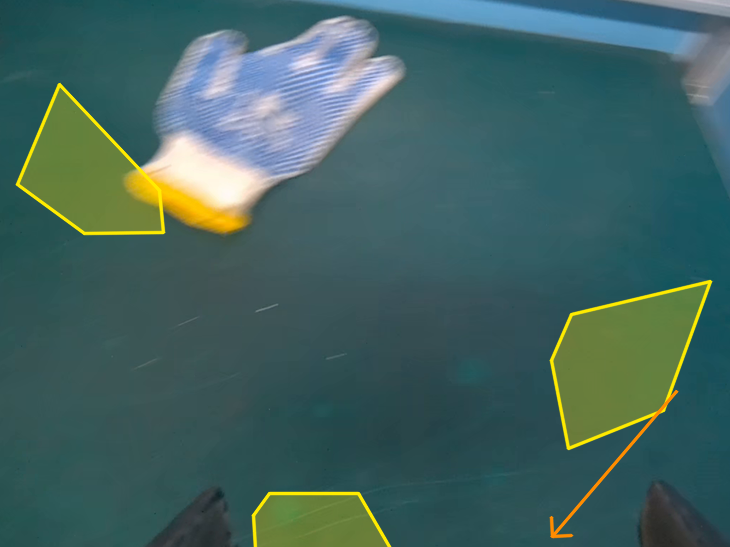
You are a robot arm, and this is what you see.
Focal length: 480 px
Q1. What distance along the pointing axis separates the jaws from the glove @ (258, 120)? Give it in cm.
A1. Something like 28.4 cm.

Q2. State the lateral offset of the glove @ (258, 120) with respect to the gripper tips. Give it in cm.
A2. Roughly 12.2 cm to the left.

